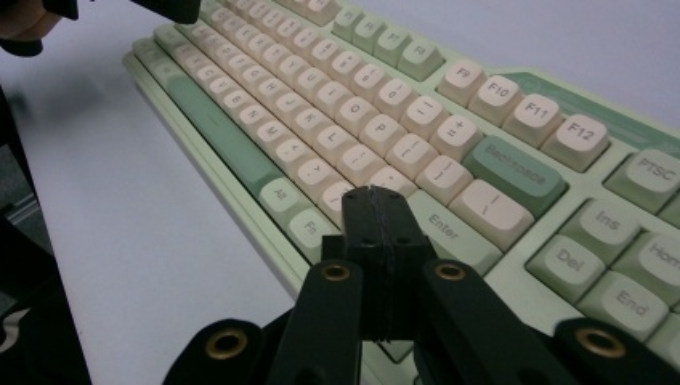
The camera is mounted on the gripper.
**Question:** Find the depth of point <626, 85>. Answer in centimetres.
**Answer:** approximately 18.9 centimetres

**Question:** Distance, point <454, 217> to point <372, 177>? Answer in centimetres.
**Answer:** approximately 3.8 centimetres

**Question:** Tell me which of point <372, 177> and point <77, 169> sits nearer to the lens.
**Answer:** point <372, 177>

**Question:** Depth reading at point <505, 39>? Answer in centimetres.
**Answer:** approximately 22.8 centimetres

**Question:** How much more distant than point <363, 247> is point <454, 217>? Answer in centimetres.
**Answer:** approximately 6.3 centimetres

